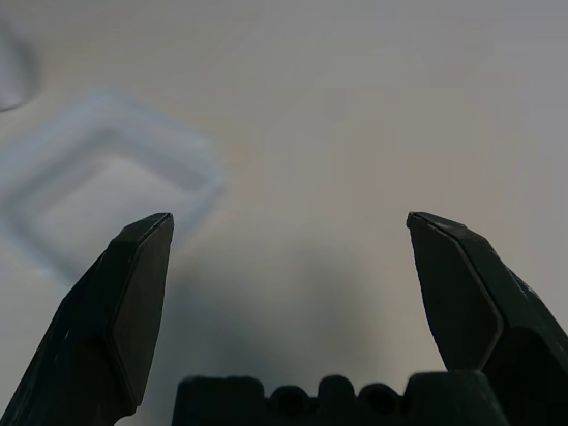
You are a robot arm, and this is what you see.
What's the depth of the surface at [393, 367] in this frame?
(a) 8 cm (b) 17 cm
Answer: (b)
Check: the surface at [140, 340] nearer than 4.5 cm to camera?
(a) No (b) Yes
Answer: (a)
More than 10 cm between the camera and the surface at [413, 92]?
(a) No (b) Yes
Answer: (b)
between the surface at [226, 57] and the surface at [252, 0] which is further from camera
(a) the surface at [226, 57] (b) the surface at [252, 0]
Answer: (b)
